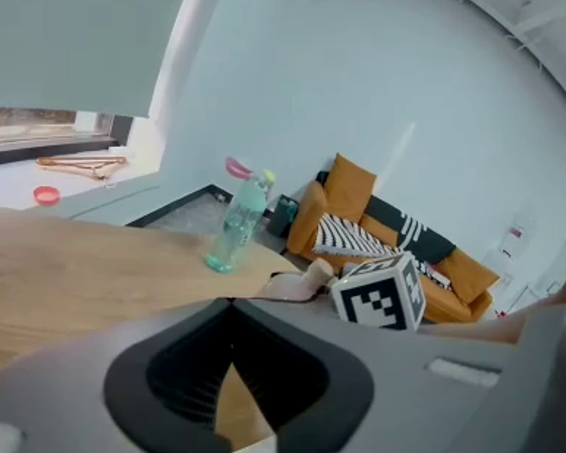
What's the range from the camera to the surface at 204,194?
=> approximately 1910 millimeters
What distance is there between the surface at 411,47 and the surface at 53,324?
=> approximately 2523 millimeters
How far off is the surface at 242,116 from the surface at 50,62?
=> approximately 1580 millimeters
